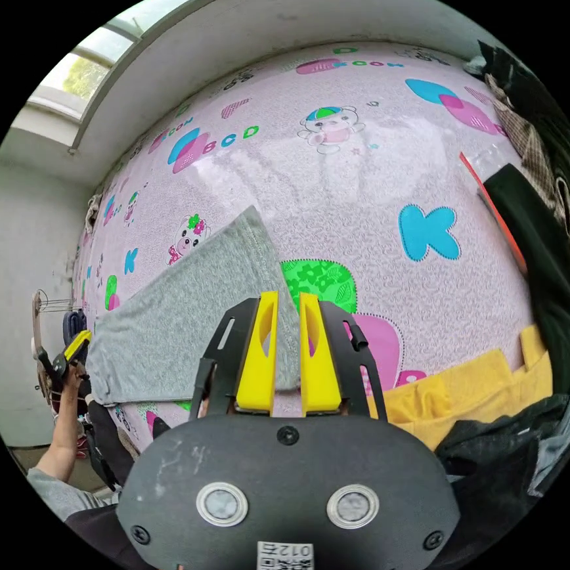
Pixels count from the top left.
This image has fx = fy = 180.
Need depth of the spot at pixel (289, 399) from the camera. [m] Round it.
Somewhere near 0.19 m.
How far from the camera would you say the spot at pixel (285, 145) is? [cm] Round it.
Estimated at 24 cm.
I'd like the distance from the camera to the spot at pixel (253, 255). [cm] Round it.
21 cm.
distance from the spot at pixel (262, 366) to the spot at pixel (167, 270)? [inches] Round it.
Around 12 in.
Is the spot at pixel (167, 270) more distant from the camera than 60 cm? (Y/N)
N
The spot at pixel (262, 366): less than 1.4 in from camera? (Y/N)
N
